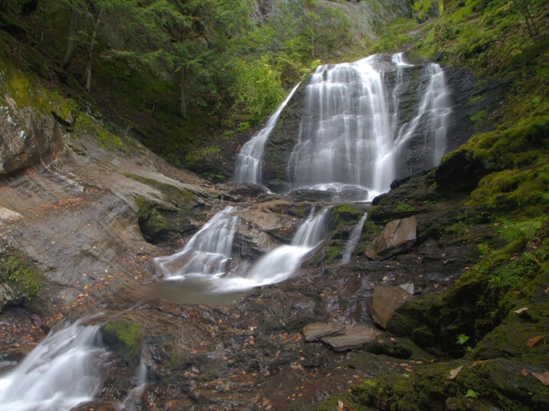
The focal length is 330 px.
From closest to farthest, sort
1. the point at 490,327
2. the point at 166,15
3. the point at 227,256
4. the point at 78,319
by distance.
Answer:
the point at 490,327 → the point at 78,319 → the point at 227,256 → the point at 166,15

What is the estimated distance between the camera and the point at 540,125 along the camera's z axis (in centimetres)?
618

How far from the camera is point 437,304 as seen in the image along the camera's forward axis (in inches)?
157

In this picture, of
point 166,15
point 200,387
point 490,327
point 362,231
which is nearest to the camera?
point 490,327

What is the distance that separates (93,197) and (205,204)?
353cm

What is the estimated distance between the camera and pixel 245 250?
31.0 ft

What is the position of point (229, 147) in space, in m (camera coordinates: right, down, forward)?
(-2.22, -2.86, 16.28)

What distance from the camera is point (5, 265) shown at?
6337 millimetres

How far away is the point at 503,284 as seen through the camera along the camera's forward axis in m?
3.26

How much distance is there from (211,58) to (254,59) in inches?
152

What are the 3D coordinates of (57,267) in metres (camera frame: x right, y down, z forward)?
(-4.60, 1.32, 6.93)

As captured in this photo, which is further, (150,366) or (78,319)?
(78,319)

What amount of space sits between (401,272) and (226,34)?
15.2m

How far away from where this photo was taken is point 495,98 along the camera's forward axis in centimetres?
1043

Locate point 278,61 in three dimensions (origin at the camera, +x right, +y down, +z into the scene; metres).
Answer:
(0.23, -9.00, 20.60)

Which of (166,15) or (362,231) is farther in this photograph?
(166,15)

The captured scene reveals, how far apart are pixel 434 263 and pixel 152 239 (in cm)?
726

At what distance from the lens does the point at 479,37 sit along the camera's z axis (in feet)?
43.0

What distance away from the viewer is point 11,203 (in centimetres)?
744

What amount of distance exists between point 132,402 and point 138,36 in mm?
15106

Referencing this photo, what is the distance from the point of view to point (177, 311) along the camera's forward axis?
20.2 feet

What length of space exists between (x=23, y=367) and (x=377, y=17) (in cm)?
3668

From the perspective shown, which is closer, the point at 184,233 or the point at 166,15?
the point at 184,233
